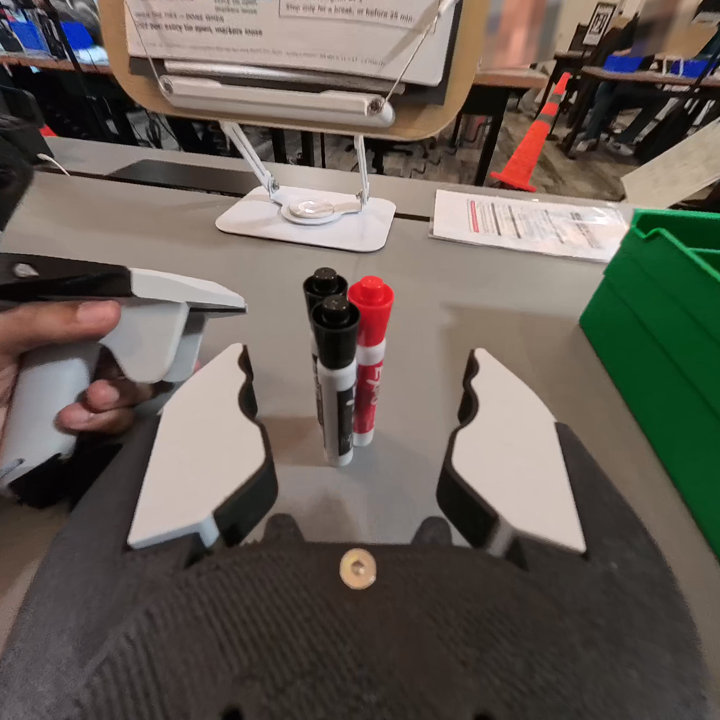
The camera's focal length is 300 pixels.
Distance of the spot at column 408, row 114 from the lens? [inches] 10.5 in
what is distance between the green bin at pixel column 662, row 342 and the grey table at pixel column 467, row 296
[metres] 0.158 m
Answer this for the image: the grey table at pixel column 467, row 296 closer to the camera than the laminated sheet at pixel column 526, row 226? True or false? true
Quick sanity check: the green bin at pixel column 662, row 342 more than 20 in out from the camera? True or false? false
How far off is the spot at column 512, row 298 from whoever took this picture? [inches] 12.6 in
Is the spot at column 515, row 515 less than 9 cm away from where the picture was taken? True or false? true
